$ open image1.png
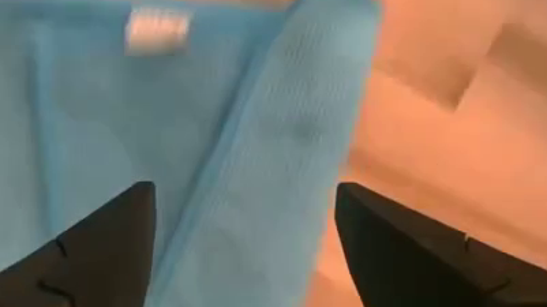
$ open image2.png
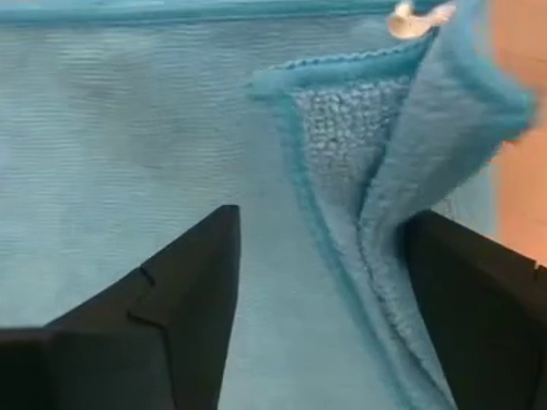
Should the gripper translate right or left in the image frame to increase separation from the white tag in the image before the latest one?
Right.
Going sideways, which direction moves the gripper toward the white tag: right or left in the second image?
Right.
